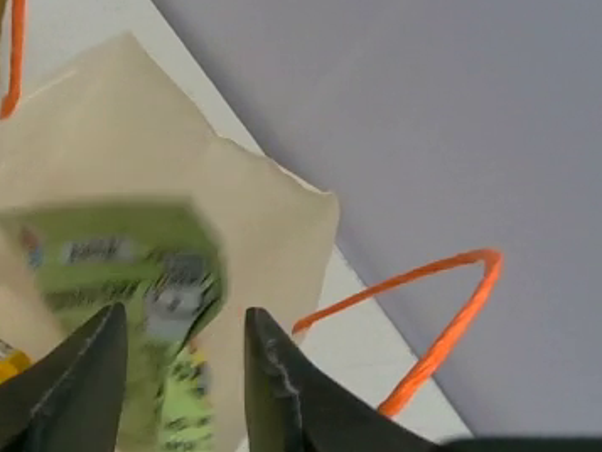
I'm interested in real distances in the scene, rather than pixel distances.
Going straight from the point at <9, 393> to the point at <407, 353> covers 56.4 cm.
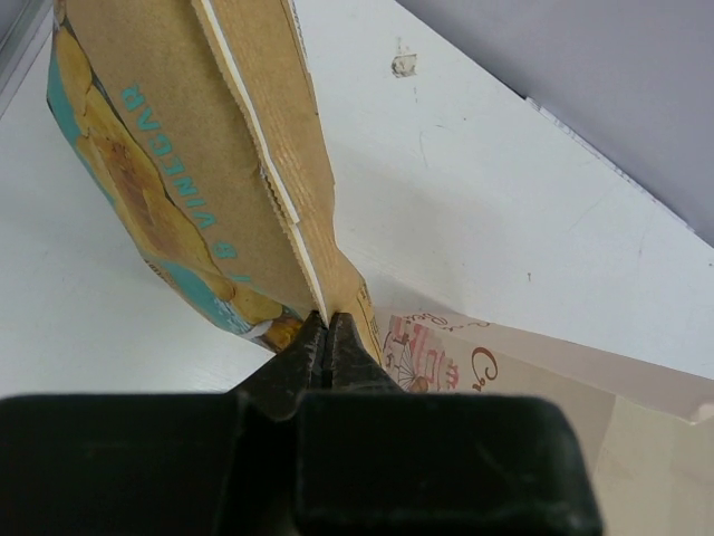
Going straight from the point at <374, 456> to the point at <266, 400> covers 4.8 cm.
